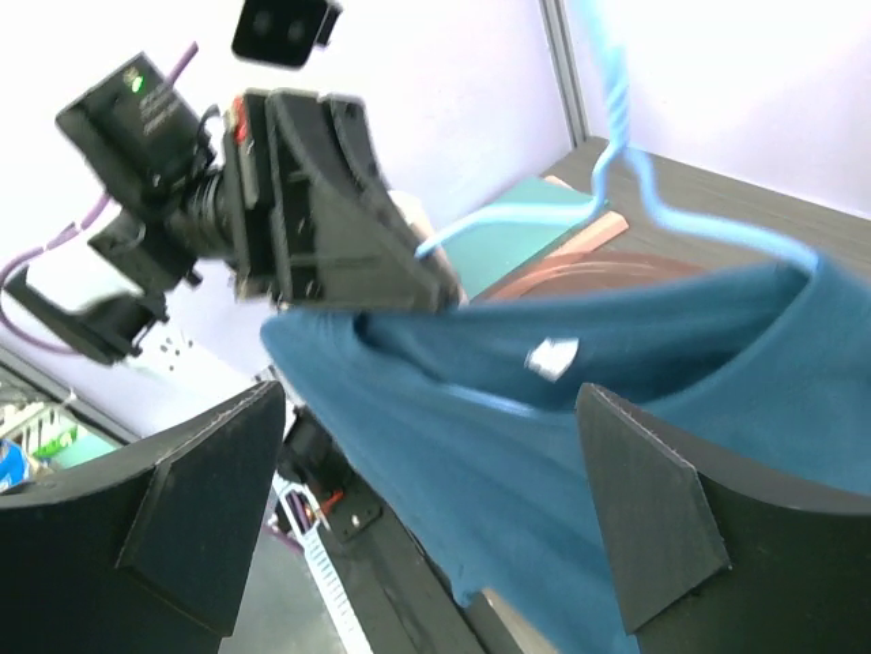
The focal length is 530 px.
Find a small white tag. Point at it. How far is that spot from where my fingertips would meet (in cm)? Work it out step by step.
Where the fingertips would meet: at (427, 390), depth ≈ 14.9 cm
Small white tag: at (551, 359), depth ≈ 21.5 cm
Ahead = object depth - fingertip depth = 21.5 - 14.9 = 6.6 cm
Right of the fingertips ≈ 4.9 cm
Down from the fingertips ≈ -0.5 cm
Total distance = sqrt(ahead^2 + right^2 + down^2) = sqrt(6.6^2 + 4.9^2 + (-0.5)^2) = 8.2 cm
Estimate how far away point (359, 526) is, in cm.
69.1
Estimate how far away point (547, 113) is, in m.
1.03
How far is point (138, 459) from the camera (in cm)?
8.7
